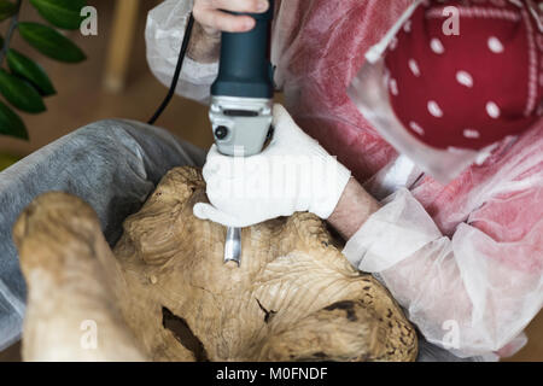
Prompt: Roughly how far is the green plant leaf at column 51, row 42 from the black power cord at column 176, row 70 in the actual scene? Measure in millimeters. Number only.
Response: 198

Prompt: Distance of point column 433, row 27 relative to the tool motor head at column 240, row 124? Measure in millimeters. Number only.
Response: 192

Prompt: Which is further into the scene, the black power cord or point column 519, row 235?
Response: black power cord

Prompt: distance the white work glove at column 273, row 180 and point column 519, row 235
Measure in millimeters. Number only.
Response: 237

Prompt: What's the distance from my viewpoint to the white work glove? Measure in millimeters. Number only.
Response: 839

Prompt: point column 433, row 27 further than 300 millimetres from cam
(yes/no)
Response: yes

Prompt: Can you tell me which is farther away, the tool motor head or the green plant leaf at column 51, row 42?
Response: green plant leaf

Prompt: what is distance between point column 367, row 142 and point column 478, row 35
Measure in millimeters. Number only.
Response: 233

